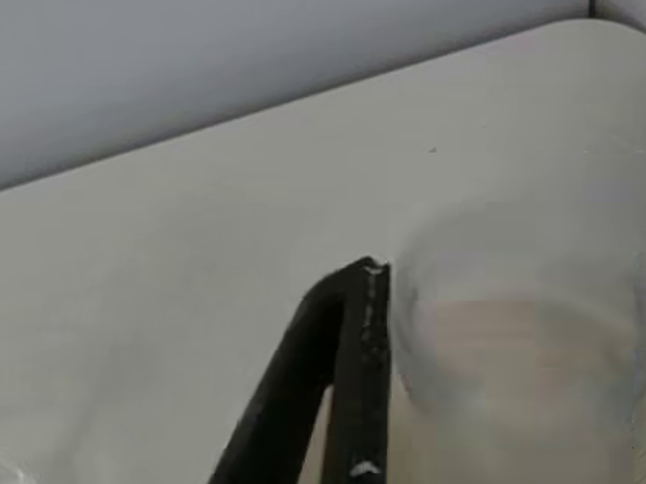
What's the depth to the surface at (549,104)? I'd estimate 29.0 centimetres.
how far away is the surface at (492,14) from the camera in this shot It's roughly 32.0 centimetres from the lens.
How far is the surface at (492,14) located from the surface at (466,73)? My estimate is 3.0 centimetres.
